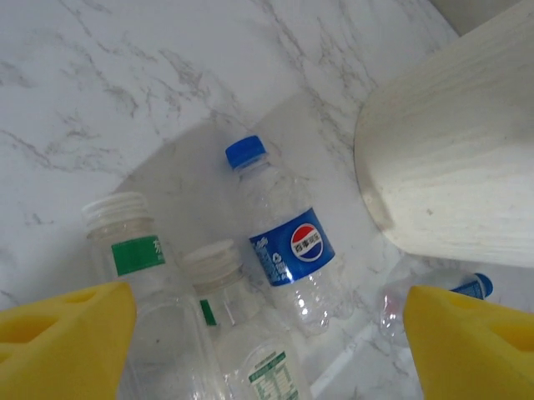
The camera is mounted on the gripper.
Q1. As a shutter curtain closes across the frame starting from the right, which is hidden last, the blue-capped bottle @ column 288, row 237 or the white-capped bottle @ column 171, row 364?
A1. the white-capped bottle

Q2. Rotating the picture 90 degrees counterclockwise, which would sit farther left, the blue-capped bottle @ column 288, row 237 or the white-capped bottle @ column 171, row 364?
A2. the blue-capped bottle

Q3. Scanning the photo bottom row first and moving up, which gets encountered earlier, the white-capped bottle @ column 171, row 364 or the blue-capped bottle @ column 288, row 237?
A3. the white-capped bottle

